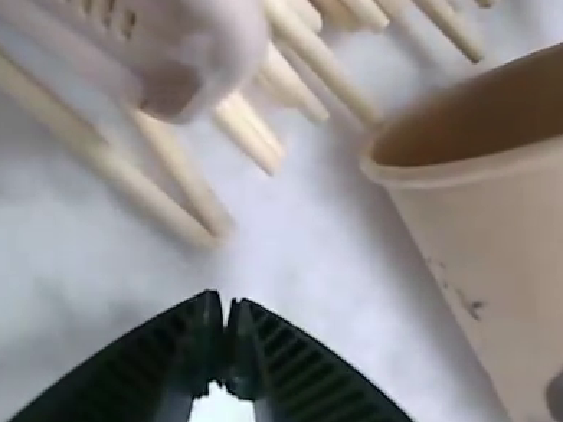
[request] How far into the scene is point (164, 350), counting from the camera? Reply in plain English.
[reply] Point (164, 350) lies at roughly 4.4 inches from the camera.
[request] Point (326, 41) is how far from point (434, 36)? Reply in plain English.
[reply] Measured point to point, point (434, 36) and point (326, 41) are 1.1 inches apart.
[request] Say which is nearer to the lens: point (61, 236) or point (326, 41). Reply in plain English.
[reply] Between point (61, 236) and point (326, 41), the one closer to the camera is point (61, 236).
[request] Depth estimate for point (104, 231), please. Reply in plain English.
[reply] By my estimate, point (104, 231) is 5.3 inches from the camera.
